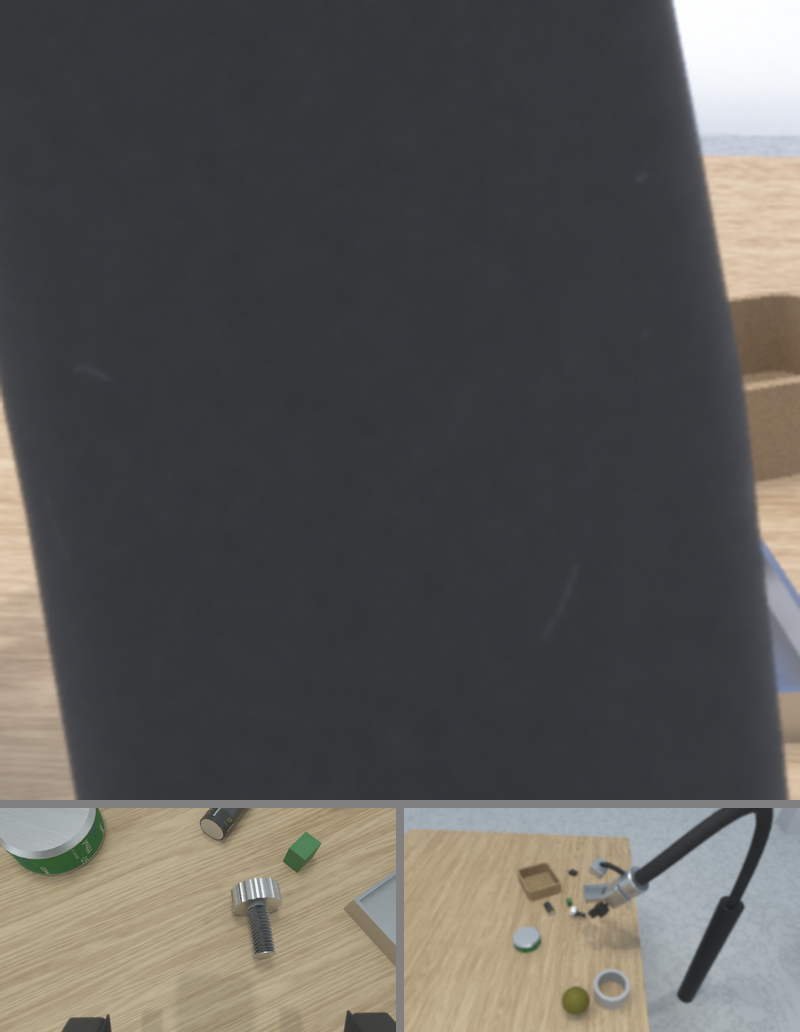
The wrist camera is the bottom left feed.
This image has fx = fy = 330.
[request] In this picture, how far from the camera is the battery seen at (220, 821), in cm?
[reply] 27.7 centimeters
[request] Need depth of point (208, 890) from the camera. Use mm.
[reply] 283 millimeters
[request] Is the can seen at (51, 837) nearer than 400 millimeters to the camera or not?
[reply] yes
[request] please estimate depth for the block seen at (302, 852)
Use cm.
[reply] 27.0 centimeters
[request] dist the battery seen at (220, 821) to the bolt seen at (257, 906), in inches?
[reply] 3.2 inches
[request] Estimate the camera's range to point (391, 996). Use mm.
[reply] 252 millimeters
